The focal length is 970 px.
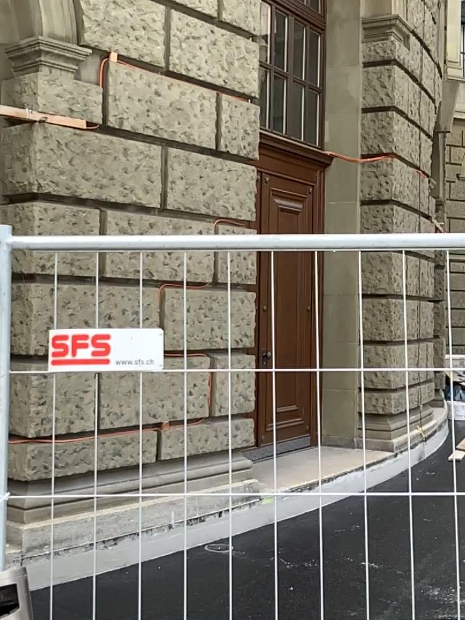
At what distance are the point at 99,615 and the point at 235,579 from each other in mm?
333

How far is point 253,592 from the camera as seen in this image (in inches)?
91.3

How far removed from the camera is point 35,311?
233cm

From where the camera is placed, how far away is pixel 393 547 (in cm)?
231

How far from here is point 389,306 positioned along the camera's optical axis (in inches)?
90.9

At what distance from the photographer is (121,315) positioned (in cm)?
234

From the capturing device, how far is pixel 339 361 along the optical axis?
232cm

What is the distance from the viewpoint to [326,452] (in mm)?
2326

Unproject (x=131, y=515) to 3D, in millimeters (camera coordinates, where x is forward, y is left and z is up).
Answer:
(2308, 238, -482)

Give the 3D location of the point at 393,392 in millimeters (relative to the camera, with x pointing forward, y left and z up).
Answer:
(2316, -387, -198)

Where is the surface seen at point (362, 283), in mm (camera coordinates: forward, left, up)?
(2304, -311, 62)

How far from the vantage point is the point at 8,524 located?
231 cm

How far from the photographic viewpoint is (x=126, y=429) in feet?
7.65
